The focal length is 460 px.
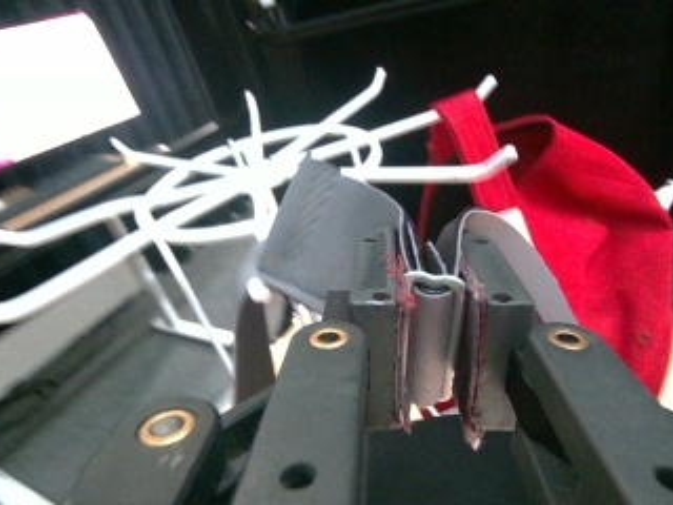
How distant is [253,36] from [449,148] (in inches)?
56.11

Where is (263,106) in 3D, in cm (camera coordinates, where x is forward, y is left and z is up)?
(156.3, 23.9, 49.2)

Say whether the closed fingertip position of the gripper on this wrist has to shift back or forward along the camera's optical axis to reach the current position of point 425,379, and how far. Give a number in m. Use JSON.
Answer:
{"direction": "back", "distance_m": 0.021}

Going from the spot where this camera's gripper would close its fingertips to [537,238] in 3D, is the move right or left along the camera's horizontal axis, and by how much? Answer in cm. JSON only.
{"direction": "right", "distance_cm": 8.0}

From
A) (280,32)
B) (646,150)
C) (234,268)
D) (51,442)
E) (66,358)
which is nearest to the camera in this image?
(646,150)

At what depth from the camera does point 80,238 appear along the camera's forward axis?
2.10 m

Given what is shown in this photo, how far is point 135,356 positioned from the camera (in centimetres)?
195.6

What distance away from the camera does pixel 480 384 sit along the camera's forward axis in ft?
0.26

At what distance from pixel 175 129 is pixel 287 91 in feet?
3.39

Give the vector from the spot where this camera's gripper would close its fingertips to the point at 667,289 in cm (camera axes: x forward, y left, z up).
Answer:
(10.6, -15.0, -1.1)

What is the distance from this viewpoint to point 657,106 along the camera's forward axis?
106.6 centimetres

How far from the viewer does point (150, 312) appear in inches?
88.25

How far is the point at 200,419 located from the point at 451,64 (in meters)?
1.38

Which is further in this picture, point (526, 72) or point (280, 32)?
point (280, 32)

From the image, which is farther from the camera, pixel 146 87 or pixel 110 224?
pixel 146 87

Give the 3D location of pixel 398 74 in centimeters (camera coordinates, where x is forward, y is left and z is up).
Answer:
(137.5, -19.1, 54.1)

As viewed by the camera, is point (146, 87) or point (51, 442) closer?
point (51, 442)

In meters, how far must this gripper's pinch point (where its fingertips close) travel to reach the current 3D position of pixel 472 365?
0.03

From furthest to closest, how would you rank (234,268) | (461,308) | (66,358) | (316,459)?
(234,268) > (66,358) > (461,308) > (316,459)

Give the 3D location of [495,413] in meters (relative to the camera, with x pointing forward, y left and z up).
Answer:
(0.082, -0.030, -0.030)

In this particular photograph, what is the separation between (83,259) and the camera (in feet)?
6.93

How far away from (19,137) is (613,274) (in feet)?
5.69

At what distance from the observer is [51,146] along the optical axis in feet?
5.13

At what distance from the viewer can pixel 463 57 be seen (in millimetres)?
1247

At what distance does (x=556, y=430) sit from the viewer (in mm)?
60

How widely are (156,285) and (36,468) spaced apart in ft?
2.32

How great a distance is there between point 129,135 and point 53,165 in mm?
527
